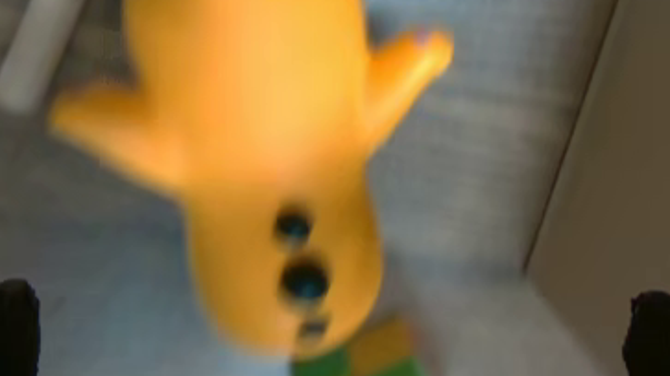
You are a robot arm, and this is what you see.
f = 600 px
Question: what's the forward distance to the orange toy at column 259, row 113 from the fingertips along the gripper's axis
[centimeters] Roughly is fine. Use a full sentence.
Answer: The remaining forward travel before the fingers are even with the orange toy at column 259, row 113 is 6 centimeters.

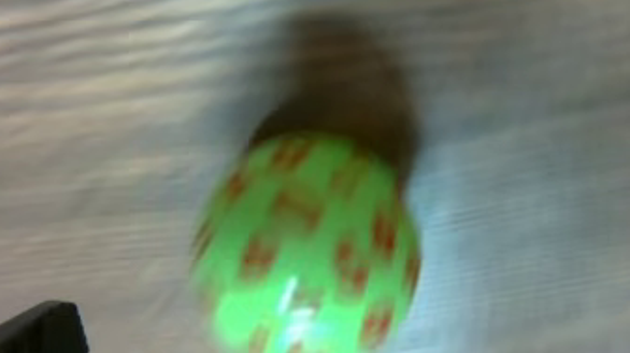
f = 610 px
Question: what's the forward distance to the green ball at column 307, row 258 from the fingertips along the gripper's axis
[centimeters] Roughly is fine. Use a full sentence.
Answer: The remaining forward travel before the fingers are even with the green ball at column 307, row 258 is 5 centimeters.

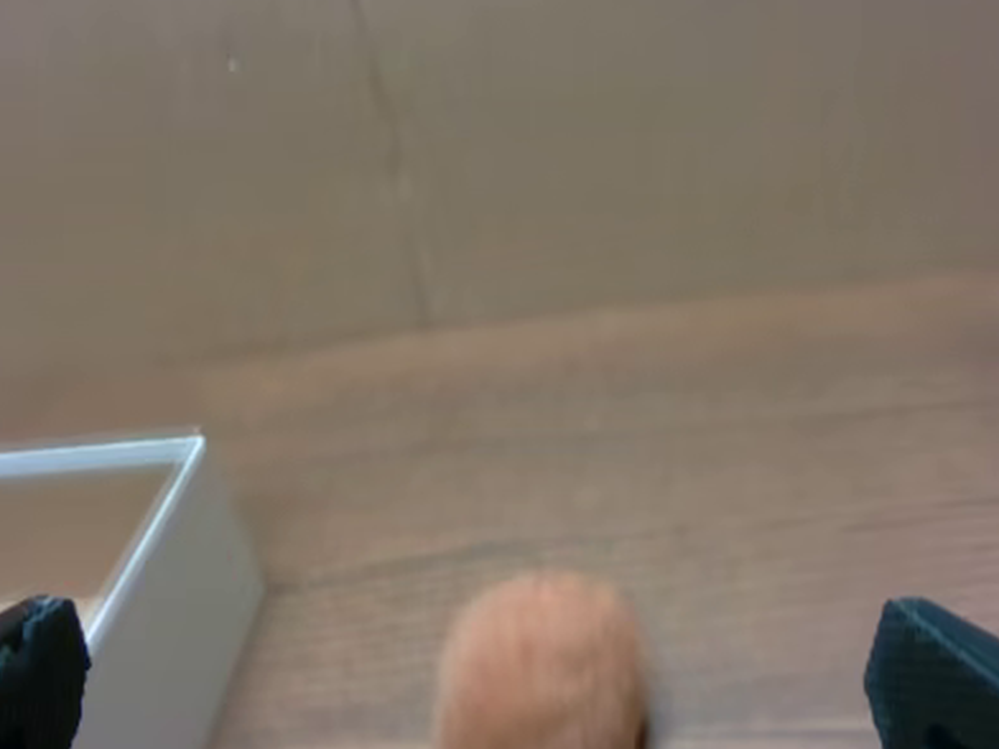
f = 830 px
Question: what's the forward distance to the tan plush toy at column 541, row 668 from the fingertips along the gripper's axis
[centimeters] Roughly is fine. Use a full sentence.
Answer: The remaining forward travel before the fingers are even with the tan plush toy at column 541, row 668 is 13 centimeters.

